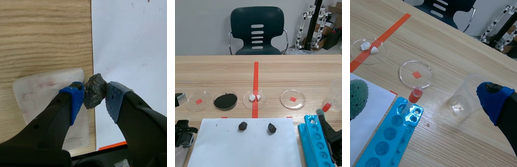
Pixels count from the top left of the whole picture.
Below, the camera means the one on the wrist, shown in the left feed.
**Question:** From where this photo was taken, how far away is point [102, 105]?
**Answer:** 150 millimeters

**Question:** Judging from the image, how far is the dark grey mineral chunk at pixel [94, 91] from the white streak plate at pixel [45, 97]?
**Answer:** 46 millimeters

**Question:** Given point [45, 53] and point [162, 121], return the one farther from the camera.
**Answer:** Point [45, 53]

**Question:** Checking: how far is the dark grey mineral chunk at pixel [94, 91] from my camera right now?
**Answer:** 131 millimeters

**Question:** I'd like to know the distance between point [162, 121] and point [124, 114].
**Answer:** 32 millimeters

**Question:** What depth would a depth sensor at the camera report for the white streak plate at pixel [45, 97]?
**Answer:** 115 millimeters

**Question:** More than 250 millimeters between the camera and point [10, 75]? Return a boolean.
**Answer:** False

